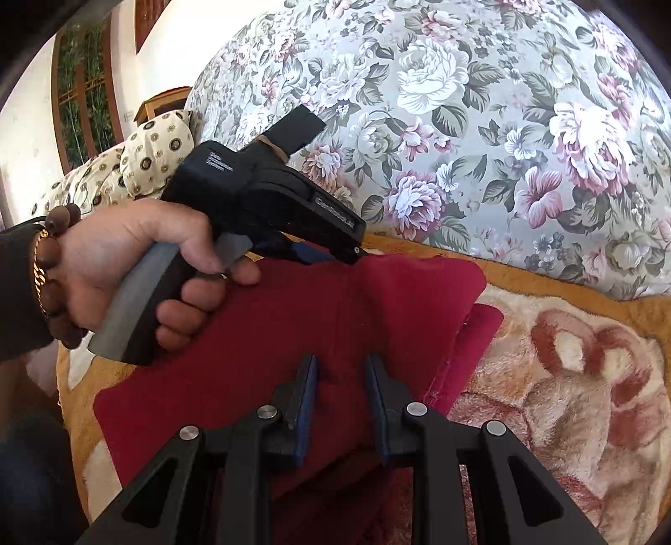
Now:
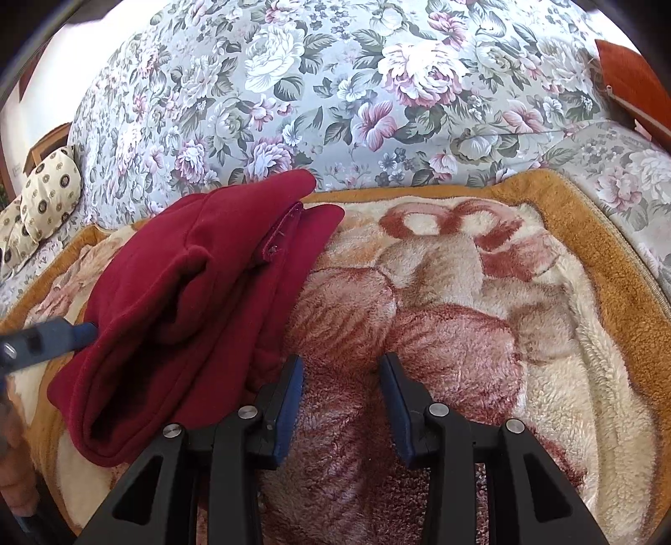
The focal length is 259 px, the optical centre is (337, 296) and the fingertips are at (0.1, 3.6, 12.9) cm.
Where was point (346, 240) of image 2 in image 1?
[497, 354]
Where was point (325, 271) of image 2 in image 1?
[471, 398]
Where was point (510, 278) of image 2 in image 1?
[623, 448]
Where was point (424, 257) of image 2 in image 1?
[567, 407]
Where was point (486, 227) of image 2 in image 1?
[622, 373]
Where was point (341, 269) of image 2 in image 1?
[487, 400]
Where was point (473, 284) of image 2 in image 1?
[596, 453]
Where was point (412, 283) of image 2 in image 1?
[549, 442]
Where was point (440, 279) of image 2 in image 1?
[573, 443]
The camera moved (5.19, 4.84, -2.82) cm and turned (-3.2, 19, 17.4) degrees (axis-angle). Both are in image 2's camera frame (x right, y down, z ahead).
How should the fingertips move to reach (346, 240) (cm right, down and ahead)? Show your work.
Match in image 1: (497, 354)
Lens distortion: noticeable, but triangulation still works here
Without the rotation = (497, 354) rotated by (3.2, -19, -17.4) degrees = (402, 301)
Disparity in y = 301 - 240 = 61 px
Pixels from centre = 301 - 296 = 5 px
Depth = (focal length · move down - pixels from centre · move ahead) / disparity = (259 · 4.84 - 5 · (-2.82)) / 61 = (1253.56 - (-14.1)) / 61 = 1267.66 / 61 = 20.8 cm
Right of the camera = (x - centre x) · depth / focal length = (346 - 337) · 20.8 / 259 = 0.7 cm
Down from the camera = (y - centre y) · depth / focal length = (240 - 296) · 20.8 / 259 = -4.5 cm
From the fingertips = (right, down, depth) - fingertips = (0.7, -4.5, 20.8) - (0.1, 3.6, 12.9) = (0.6, -8.1, 7.9) cm
Is that point where the fingertips would close? no
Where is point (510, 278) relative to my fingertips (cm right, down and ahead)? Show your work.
Match in image 1: (623, 448)
Lens distortion: too large to triangulate
Estimated depth ≈ 14.5 cm
Right of the camera ≈ 11.6 cm
Down from the camera ≈ -1.2 cm
From the fingertips = (right, down, depth) - fingertips = (11.6, -1.2, 14.5) - (0.1, 3.6, 12.9) = (11.5, -4.8, 1.6) cm
Is that point where the fingertips would close? no
